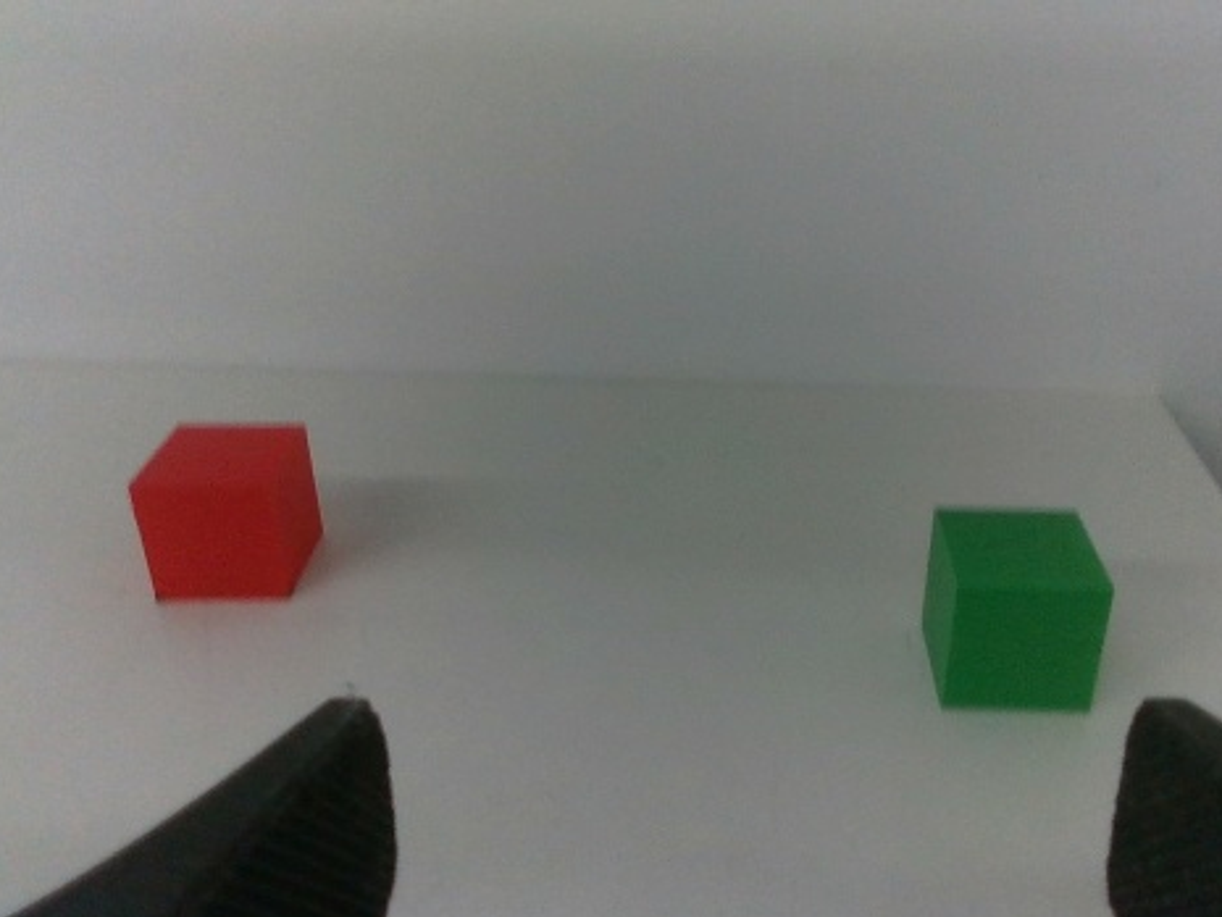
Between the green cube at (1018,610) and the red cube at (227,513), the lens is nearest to the green cube.
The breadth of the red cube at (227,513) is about 0.071m.
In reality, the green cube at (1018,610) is 0.061m wide.
